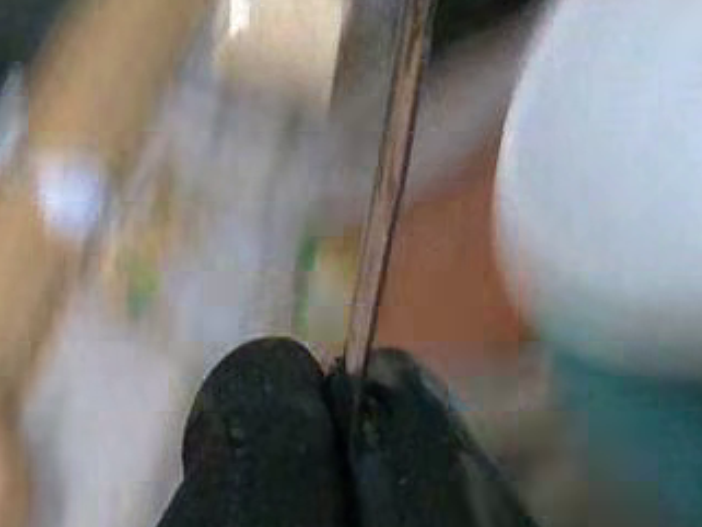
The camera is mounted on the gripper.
<question>I wonder if the surface at (543, 60) is further away from the camera than the surface at (375, 381).</question>
<answer>yep</answer>
<question>The surface at (615, 138) and the surface at (359, 425): which of them is farther from the lens?</question>
<answer>The surface at (615, 138) is farther.</answer>
<question>Tell me which of the surface at (298, 25) and the surface at (471, 466) sits nearer to the lens.</question>
<answer>The surface at (471, 466) sits closer.</answer>
<question>How far do you reckon the surface at (615, 138) is from the surface at (543, 60)?</question>
<answer>Roughly 1.0 inches in a straight line.</answer>
<question>The surface at (29, 390) — depth?</question>
<answer>17.3 inches, roughly.</answer>
